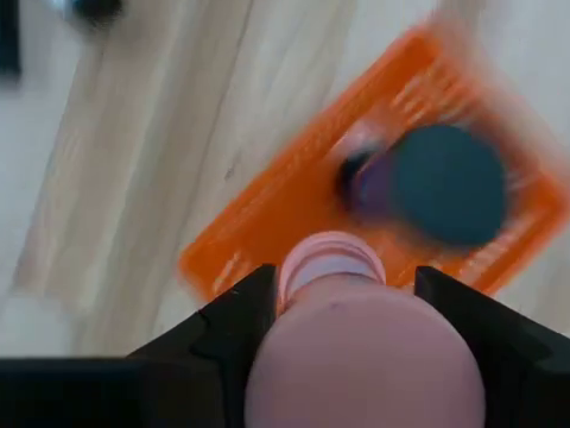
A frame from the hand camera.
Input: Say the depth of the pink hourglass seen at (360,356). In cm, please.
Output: around 5.8 cm
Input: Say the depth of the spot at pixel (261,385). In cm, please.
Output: around 6.0 cm
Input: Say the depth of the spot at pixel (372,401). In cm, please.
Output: around 5.8 cm
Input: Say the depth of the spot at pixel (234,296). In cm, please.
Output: around 8.4 cm
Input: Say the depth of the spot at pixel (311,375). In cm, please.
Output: around 5.8 cm
